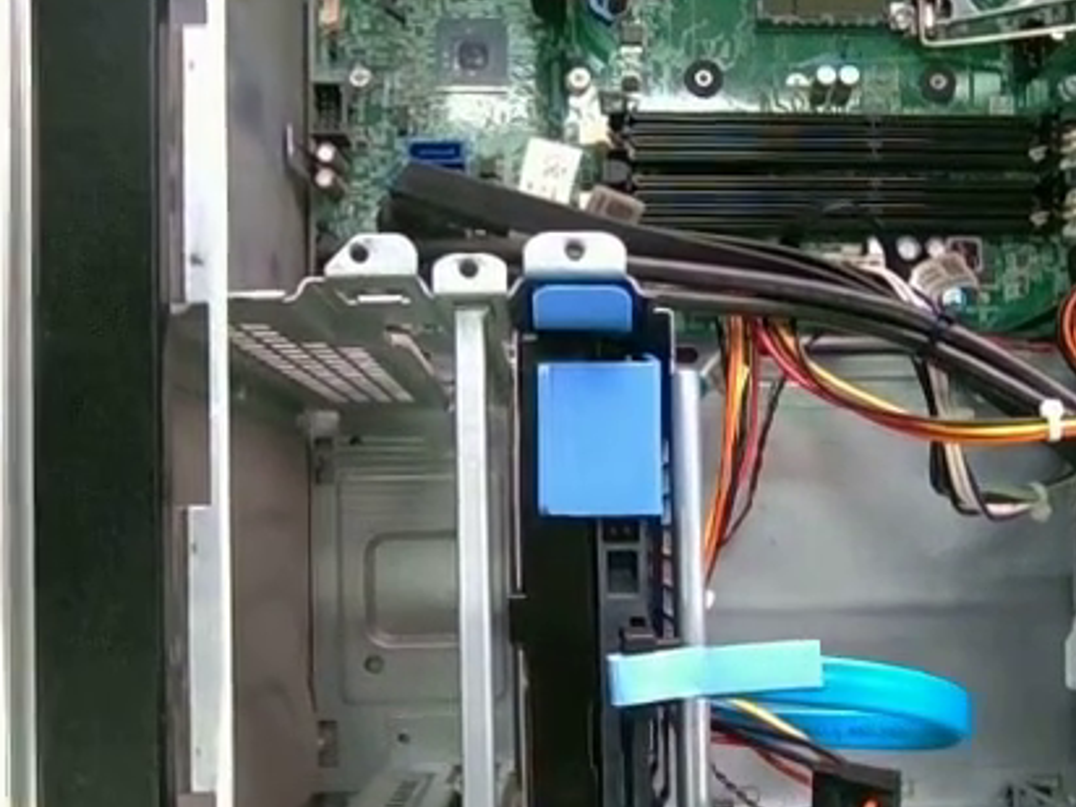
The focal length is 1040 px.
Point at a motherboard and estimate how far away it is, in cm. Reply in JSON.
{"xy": [688, 53], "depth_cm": 32.1}
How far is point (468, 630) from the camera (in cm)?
17.7
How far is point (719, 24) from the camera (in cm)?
32.2
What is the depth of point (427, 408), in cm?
32.2
